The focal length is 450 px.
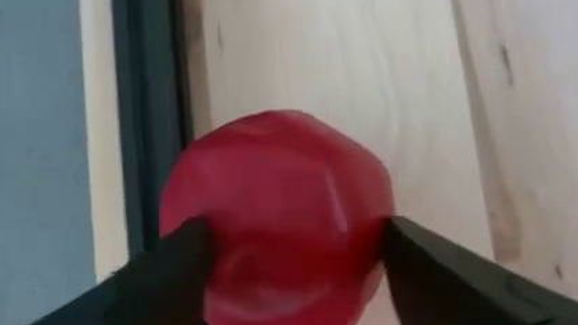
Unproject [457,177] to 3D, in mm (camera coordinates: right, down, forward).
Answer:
(51, 5, 140)

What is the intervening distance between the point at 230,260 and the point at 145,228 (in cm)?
6.1

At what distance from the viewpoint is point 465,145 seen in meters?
0.140

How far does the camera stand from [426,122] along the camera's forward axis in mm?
142

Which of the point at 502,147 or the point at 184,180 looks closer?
the point at 184,180

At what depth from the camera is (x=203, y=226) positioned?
96 mm

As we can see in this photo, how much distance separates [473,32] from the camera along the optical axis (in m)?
0.141

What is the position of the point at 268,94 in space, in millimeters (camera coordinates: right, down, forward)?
(-7, -23, 150)

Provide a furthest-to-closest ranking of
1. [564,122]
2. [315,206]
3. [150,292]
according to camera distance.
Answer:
[564,122] → [315,206] → [150,292]

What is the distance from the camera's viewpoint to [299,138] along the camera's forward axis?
0.316 ft

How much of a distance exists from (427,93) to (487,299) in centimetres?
8.6

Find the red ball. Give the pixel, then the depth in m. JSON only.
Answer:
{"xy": [275, 230], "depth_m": 0.093}

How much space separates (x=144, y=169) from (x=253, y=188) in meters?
0.067

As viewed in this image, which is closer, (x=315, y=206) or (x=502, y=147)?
(x=315, y=206)

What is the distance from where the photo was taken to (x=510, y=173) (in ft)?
0.450

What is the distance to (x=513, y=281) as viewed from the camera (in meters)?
0.074

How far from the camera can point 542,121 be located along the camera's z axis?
13.6cm

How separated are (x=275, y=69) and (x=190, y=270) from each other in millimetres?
89
